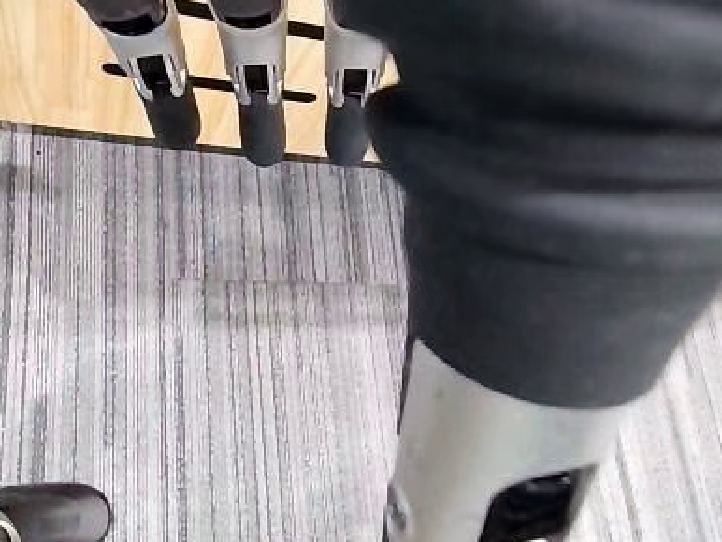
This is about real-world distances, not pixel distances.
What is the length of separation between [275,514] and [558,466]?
598mm

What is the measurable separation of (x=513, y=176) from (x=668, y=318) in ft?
0.086

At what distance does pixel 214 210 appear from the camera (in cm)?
67.8

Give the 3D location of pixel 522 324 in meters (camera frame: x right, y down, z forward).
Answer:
(0.020, 0.006, 0.070)

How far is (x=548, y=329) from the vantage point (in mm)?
69

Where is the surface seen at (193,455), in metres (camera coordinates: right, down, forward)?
(-0.182, 0.199, 0.592)

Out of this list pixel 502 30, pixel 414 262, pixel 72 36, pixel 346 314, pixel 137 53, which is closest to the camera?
pixel 502 30

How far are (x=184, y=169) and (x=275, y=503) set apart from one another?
1.339ft

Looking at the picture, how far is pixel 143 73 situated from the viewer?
0.475ft

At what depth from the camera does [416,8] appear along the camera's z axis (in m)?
0.062

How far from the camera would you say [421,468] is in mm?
83

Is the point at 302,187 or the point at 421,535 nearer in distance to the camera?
the point at 421,535

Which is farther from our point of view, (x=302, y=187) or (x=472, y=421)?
(x=302, y=187)

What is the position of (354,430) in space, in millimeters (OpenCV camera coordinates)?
(-8, 192, 671)

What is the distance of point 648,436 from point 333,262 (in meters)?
0.548

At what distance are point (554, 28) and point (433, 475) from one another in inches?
2.30

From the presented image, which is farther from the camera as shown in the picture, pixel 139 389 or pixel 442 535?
pixel 139 389

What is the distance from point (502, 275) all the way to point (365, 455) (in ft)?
2.098

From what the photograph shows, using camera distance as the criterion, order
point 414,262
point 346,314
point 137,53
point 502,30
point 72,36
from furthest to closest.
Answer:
point 346,314 → point 72,36 → point 137,53 → point 414,262 → point 502,30

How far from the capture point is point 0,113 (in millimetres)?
580

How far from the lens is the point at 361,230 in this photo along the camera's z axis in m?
0.753

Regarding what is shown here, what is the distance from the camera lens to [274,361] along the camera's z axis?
0.655 metres

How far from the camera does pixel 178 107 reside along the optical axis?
161 millimetres
